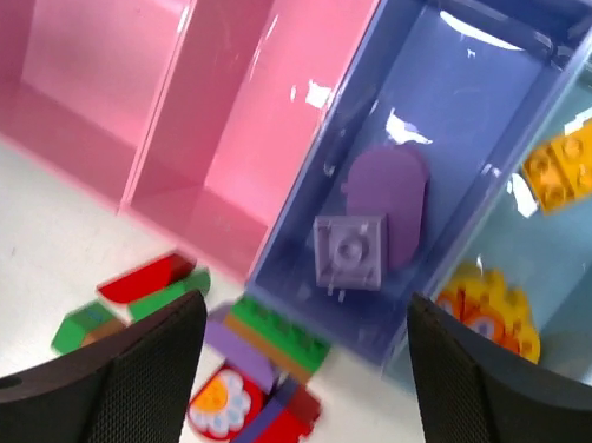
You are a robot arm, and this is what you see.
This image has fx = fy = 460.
Prompt: To avoid crossing, the arm entering from the image's right edge should take which object, the green lego @ [199, 279] or the purple square brick @ [349, 243]?
Response: the purple square brick

Prompt: Which direction, left or right from the camera's perspective, does the green lego @ [199, 279] travel if someone pushes it directly toward the purple square brick @ [349, 243]?
Response: right

